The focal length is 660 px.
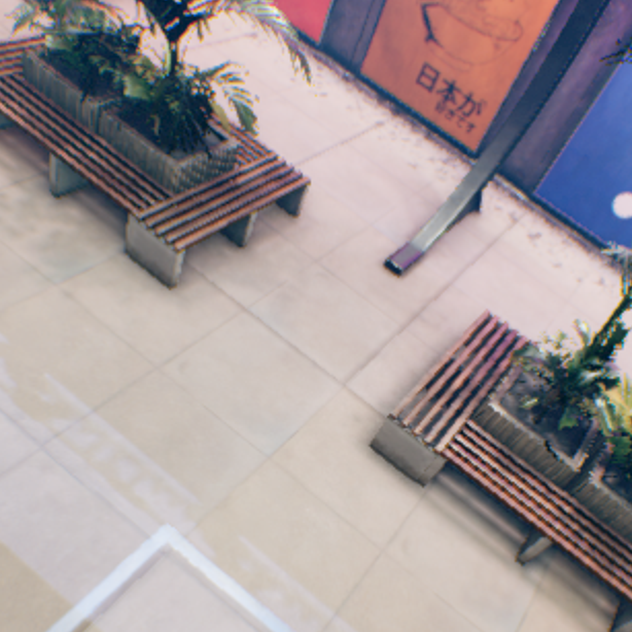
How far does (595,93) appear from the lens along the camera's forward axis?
11050mm

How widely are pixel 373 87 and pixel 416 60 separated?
1.08 metres

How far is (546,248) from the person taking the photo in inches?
456

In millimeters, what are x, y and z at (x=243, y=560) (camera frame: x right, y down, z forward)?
(-654, 2230, 5695)

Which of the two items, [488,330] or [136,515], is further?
[488,330]

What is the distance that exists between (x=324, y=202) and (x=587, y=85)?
4.70 m

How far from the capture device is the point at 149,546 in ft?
18.1

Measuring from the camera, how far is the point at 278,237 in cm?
930

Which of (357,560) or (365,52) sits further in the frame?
(365,52)

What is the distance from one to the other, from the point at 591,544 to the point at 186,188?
6121mm

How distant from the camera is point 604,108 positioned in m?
11.0

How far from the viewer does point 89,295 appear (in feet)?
24.4

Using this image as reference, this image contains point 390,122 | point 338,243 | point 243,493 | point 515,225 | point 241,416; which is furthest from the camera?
point 390,122

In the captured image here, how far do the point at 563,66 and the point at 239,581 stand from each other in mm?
8309

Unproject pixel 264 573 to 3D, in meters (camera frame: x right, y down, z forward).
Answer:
(-0.47, 2.34, 5.67)

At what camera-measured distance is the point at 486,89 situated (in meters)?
12.0

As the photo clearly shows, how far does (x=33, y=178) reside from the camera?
27.9ft

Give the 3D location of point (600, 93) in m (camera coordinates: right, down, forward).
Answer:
(4.45, -3.35, 10.98)

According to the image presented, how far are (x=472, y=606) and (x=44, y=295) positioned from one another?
216 inches

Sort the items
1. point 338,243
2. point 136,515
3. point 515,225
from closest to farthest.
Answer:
point 136,515 < point 338,243 < point 515,225

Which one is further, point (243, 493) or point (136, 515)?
point (243, 493)

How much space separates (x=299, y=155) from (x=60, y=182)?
3990 mm

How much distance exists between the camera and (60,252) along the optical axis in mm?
7758
